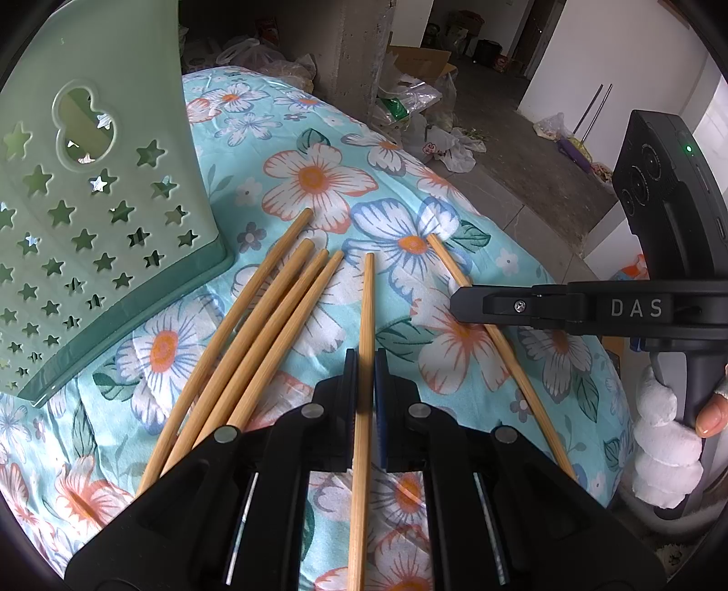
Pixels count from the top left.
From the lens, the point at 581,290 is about 3 in away.
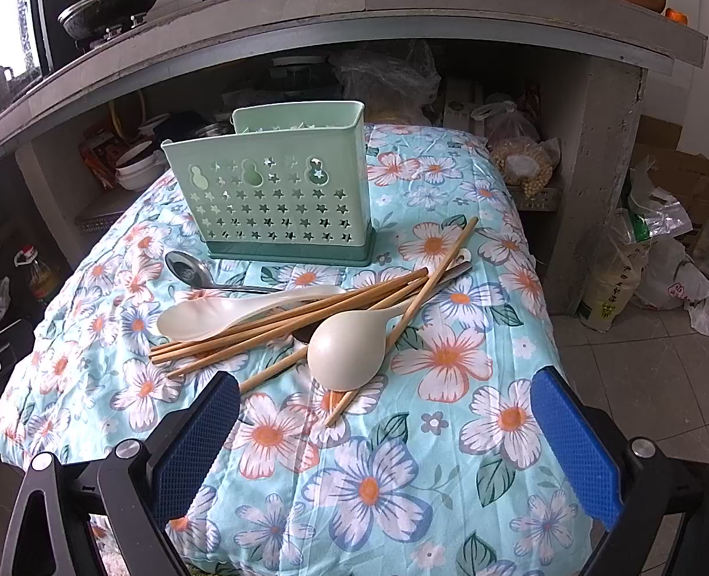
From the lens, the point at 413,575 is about 6 in away.
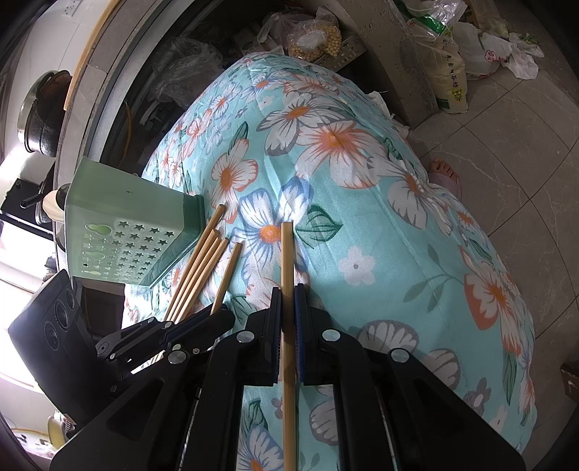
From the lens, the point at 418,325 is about 3 in away.
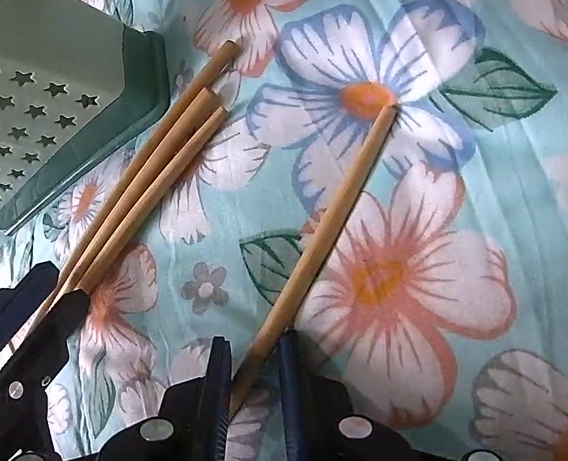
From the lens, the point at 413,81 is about 4 in away.
